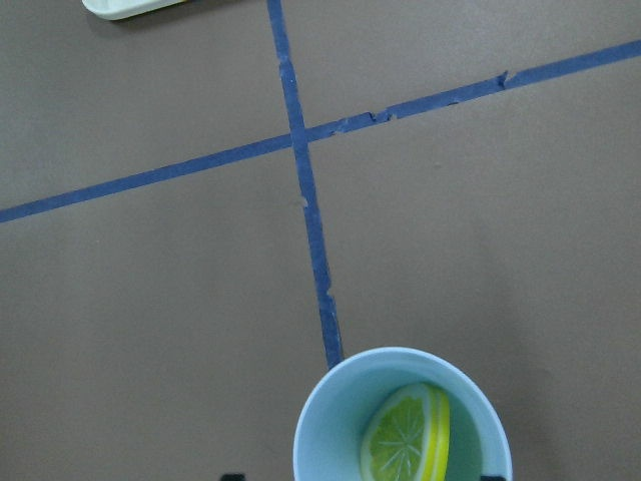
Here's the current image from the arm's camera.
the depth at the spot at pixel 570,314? 9.5 inches
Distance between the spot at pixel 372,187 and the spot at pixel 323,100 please 2.7 inches
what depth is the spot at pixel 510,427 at 9.2 inches
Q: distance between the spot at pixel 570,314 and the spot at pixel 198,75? 11.0 inches
